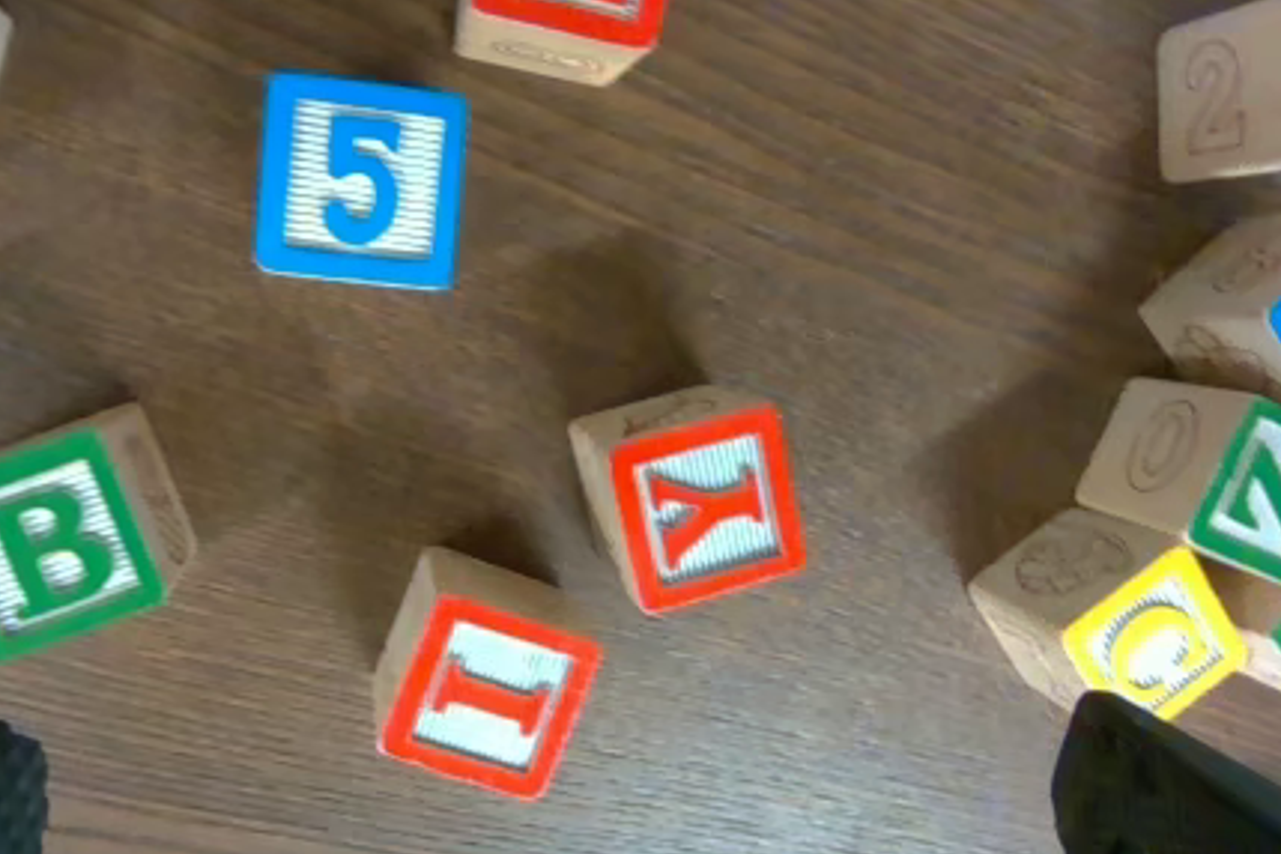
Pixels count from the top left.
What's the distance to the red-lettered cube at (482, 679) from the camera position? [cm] 16.3
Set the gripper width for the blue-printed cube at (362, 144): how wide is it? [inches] 1.2
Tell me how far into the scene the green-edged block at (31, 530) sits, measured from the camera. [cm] 14.9
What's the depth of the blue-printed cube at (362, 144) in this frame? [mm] 148
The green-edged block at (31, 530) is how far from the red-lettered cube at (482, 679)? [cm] 7.5
